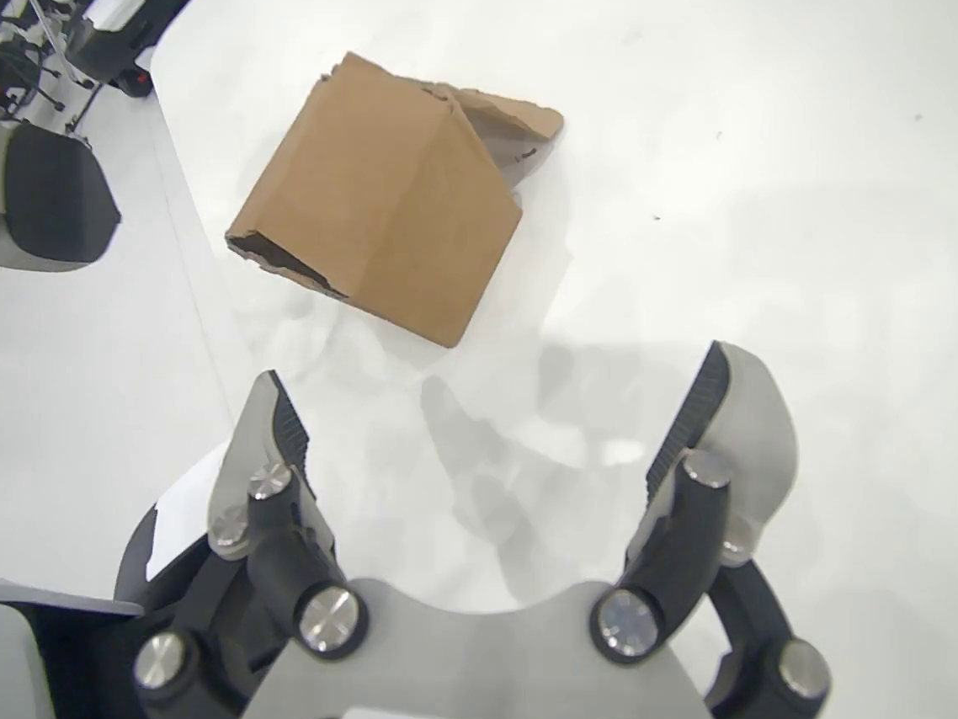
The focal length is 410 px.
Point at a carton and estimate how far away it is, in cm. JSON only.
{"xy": [379, 209], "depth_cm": 14.9}
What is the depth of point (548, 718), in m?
0.047
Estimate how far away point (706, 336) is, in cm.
17.0
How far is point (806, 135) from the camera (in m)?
0.171
